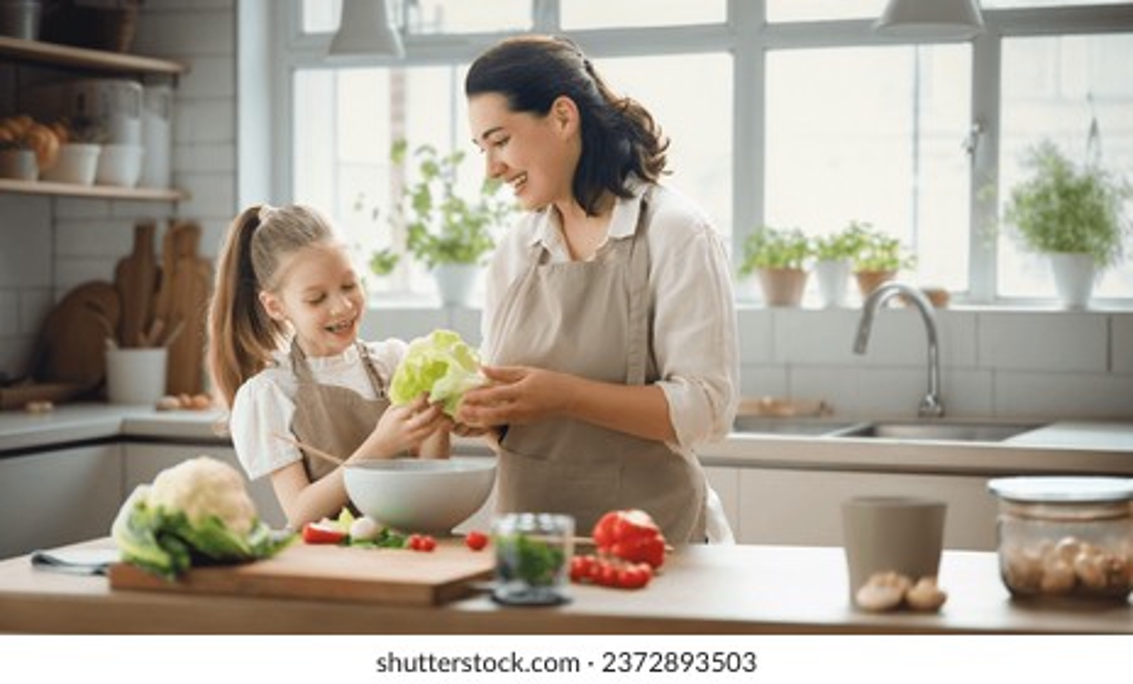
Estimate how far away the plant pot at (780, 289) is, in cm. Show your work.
Opposite edges: (758, 278), (807, 278)
Real size ≈ 14.0 cm
Apparent size = 807 − 758 = 49 px
Focal length ≈ 2800 px
Depth = focal length × real size / apparent size = 2800 × 14.0 / 49 = 800.0 cm
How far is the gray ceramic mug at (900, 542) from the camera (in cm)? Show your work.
Opposite edges: (853, 497), (853, 600)
Real size ≈ 13.1 cm
Apparent size = 600 − 497 = 103 px
Depth = focal length × real size / apparent size = 2800 × 13.1 / 103 = 356.1 cm
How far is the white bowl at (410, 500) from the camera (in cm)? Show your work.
Opposite edges: (343, 481), (495, 481)
Real size ≈ 23.6 cm
Apparent size = 495 − 343 = 152 px
Depth = focal length × real size / apparent size = 2800 × 23.6 / 152 = 434.7 cm
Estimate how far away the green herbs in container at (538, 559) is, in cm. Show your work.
Opposite edges: (532, 512), (532, 606)
Real size ≈ 11.6 cm
Apparent size = 606 − 512 = 94 px
Depth = focal length × real size / apparent size = 2800 × 11.6 / 94 = 345.5 cm
